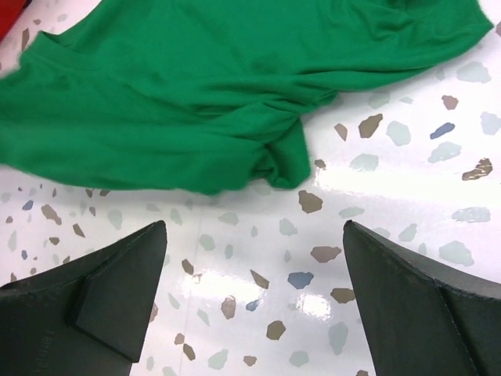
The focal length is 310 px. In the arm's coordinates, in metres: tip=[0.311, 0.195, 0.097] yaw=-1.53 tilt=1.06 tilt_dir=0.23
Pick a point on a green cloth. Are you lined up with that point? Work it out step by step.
Green cloth: pixel (164, 94)
Spot straight below the gripper: (291, 233)
Offset right in the image ≈ -0.085 m
Offset up in the image ≈ 0.102 m
Image right, in the arm's axes = (cos(yaw), sin(yaw)) = (cos(-1.53), sin(-1.53)) = (0.041, -0.999)
Image up, in the arm's axes = (-sin(yaw), cos(yaw)) = (0.999, 0.041)
Move = offset right · image right + offset up · image up = -0.085 · (0.041, -0.999) + 0.102 · (0.999, 0.041) = (0.098, 0.089) m
New position = tip + move = (0.311, 0.195) + (0.098, 0.089) = (0.409, 0.284) m
Length of the move = √(0.098² + 0.089²) = 0.132 m
Lined up (within 0.02 m)? 0.132 ≥ 0.02, so no
